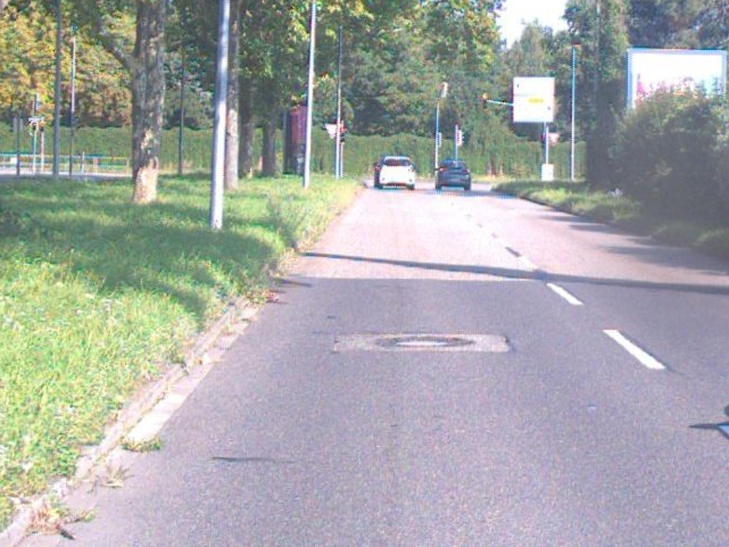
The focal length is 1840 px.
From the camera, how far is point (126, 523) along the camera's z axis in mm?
7973

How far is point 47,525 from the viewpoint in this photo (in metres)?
7.72

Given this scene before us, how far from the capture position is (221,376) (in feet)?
43.1

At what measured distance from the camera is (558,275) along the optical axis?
2478 cm

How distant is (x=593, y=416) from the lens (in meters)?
11.1

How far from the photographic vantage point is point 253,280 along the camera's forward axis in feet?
65.6

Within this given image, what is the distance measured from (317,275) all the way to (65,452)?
50.1ft

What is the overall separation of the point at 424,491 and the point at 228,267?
10861mm

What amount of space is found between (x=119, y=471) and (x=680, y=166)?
3209 cm

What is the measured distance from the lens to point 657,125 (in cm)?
4551

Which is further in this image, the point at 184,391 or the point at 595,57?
the point at 595,57

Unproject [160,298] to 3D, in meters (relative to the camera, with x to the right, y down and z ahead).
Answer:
(-1.68, 0.19, 15.39)

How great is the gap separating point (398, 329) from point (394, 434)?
629 cm

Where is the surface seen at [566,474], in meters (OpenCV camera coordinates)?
(1.00, 0.94, 9.10)

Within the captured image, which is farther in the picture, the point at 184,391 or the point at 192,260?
the point at 192,260

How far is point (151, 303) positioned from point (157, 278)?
140 cm

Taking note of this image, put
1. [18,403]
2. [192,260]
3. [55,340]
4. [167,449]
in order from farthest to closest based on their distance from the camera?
[192,260] → [55,340] → [167,449] → [18,403]

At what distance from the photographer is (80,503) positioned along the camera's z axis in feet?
27.5

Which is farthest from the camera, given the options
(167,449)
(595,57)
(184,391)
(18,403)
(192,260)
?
(595,57)

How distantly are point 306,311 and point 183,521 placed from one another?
410 inches

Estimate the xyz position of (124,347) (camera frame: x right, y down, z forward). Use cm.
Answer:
(-153, 45, 1191)

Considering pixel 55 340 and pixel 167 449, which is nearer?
pixel 167 449

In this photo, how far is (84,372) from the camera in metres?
10.3
